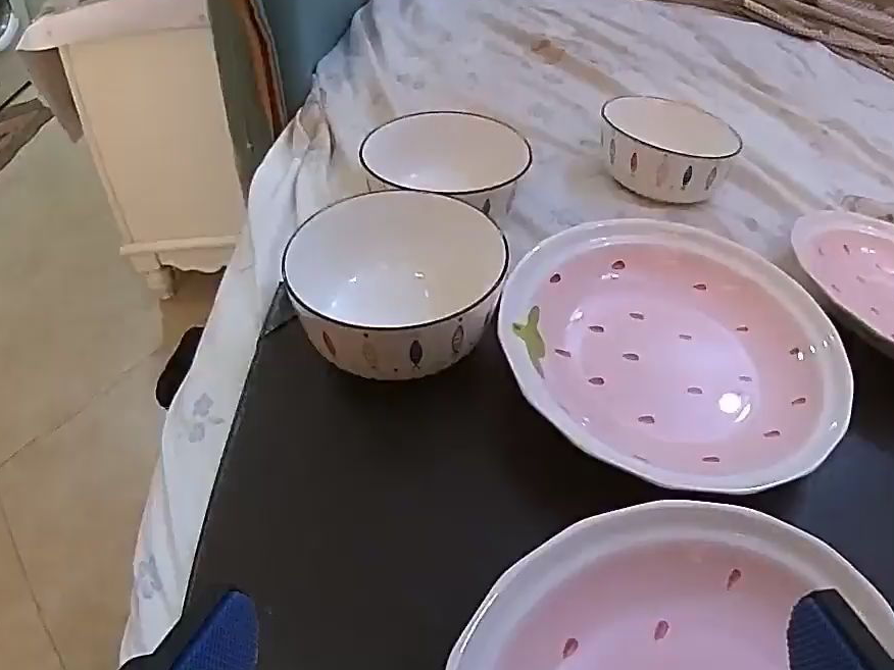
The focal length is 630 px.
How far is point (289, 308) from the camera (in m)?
0.344
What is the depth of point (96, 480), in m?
0.756
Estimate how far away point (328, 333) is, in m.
0.270
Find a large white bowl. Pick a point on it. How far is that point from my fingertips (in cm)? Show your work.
Where the fingertips would meet: pixel (519, 576), depth ≈ 13.1 cm
Large white bowl: pixel (394, 279), depth ≈ 34.0 cm
Forward = object depth - fingertip depth = 34.0 - 13.1 = 20.9 cm
Right of the fingertips ≈ -7.0 cm
Down from the fingertips ≈ -10.9 cm
Distance = √(forward² + right² + down²) = √(20.9² + (-7.0)² + (-10.9)²) = 24.6 cm
